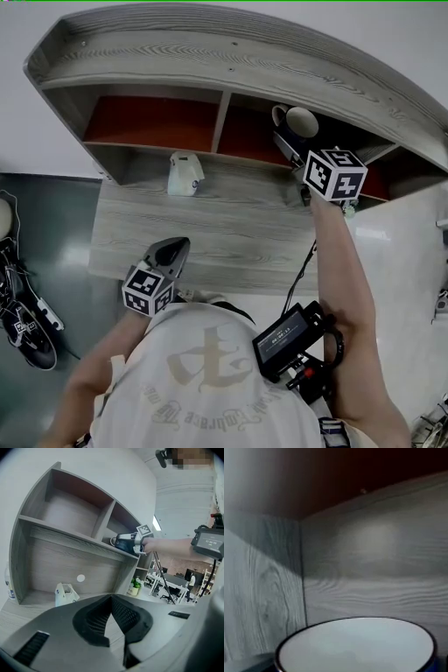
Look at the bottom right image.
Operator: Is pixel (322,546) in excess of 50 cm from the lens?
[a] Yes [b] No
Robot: b
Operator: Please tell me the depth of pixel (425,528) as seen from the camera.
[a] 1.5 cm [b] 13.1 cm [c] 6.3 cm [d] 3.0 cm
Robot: b
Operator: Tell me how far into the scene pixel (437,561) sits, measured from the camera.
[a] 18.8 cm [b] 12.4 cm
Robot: b
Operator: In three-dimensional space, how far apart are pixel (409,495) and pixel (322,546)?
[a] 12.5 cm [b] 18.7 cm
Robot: a
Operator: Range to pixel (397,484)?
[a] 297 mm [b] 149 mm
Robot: b
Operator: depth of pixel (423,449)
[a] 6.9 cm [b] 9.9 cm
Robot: b
